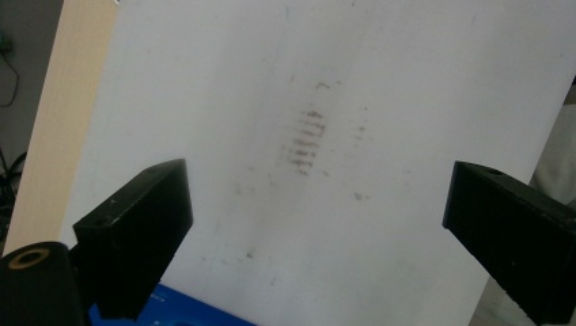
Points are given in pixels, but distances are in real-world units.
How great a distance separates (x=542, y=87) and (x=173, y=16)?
0.41m

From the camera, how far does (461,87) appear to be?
1.018 feet

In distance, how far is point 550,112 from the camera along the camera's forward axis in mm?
301

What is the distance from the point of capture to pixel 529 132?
0.30 meters

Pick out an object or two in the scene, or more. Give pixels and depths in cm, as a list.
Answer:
- white sheet (409, 82): 31.6 cm

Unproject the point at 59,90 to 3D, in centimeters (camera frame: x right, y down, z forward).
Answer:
(-30.4, -9.7, 38.7)

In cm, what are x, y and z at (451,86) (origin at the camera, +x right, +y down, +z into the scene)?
(17.3, -8.2, 31.1)

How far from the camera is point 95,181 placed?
36.8 cm

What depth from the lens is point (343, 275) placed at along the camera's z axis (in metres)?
0.34

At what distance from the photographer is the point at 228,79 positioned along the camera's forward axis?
1.114ft

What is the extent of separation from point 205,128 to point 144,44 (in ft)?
0.41

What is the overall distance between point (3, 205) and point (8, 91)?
1.443ft

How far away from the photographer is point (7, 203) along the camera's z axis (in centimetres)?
113.3

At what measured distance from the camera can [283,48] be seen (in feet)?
1.08

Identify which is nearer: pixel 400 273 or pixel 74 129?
pixel 400 273

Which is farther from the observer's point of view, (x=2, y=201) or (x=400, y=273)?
(x=2, y=201)

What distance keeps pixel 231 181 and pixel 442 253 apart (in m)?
0.25

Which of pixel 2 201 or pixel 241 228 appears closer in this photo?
pixel 241 228
